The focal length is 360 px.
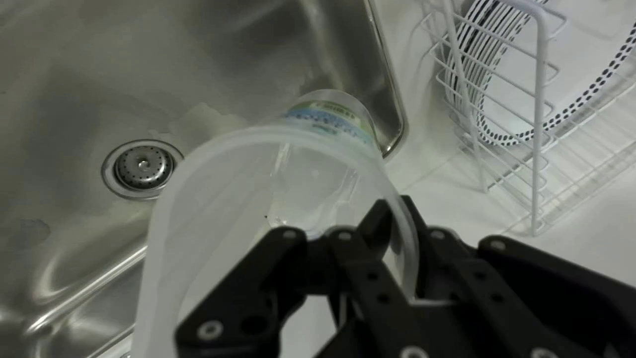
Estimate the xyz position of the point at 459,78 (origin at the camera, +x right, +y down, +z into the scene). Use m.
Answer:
(0.172, -0.127, 0.452)

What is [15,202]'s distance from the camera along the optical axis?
0.496m

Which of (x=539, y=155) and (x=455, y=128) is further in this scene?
(x=455, y=128)

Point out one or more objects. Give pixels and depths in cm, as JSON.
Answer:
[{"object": "stainless-steel sink", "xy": [224, 55], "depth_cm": 48.9}]

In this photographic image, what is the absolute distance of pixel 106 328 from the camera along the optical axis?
64.2 cm

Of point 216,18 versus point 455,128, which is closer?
point 216,18

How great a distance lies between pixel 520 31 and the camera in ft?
1.382

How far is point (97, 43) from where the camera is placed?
41.5 cm

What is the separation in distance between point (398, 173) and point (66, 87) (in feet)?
1.605

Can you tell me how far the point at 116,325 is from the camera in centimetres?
64.4

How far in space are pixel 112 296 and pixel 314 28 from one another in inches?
22.51

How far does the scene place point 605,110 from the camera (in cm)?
58.8

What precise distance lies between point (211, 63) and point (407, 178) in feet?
1.228

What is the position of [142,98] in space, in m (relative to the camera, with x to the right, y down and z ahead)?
(-0.234, -0.109, 0.480)

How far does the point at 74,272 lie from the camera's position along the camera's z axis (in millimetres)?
626

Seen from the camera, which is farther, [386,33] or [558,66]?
[558,66]

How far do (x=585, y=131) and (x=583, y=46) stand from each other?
15.5 centimetres

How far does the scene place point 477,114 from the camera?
0.482 metres
